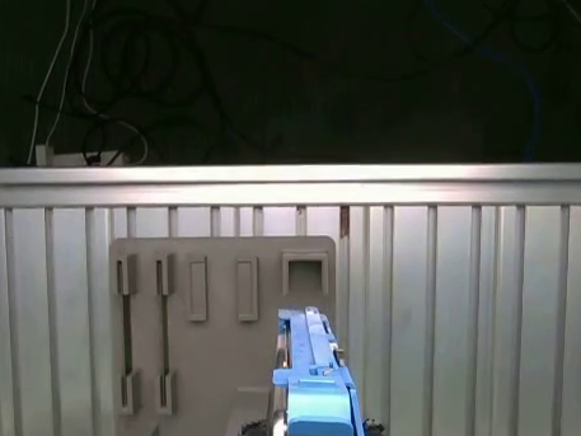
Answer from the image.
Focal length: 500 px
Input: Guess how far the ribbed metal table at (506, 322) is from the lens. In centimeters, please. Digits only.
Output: 46.2
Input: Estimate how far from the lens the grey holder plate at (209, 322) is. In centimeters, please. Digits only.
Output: 45.7
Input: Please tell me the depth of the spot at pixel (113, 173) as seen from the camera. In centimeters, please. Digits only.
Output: 46.7
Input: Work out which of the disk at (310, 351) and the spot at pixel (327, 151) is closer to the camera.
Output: disk at (310, 351)
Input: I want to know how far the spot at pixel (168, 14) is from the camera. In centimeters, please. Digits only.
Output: 129.9
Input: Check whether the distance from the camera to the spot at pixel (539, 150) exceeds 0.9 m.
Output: yes
